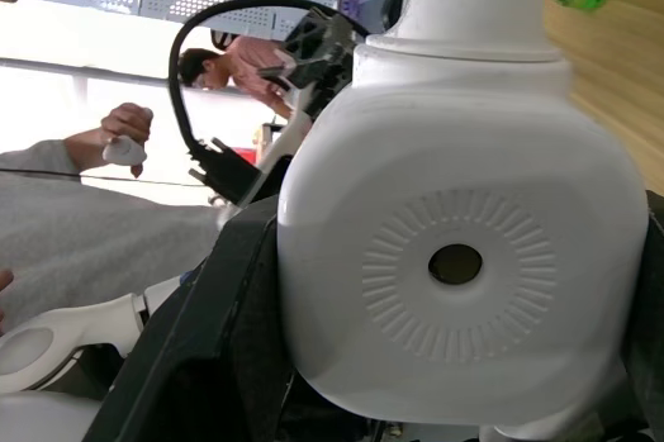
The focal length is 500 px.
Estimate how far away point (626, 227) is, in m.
0.07
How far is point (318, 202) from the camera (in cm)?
7.0
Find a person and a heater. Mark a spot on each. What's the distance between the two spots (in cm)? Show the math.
Person: pixel (72, 213), depth ≈ 78.9 cm
Heater: pixel (455, 264), depth ≈ 7.8 cm
Difference in the image plane ≈ 54.6 cm
Depth difference = 78.9 − 7.8 = 71.1 cm
Total distance = √(difference in the image plane² + depth difference²) = √(54.6² + 71.1²) = 89.6 cm
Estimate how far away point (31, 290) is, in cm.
66.7
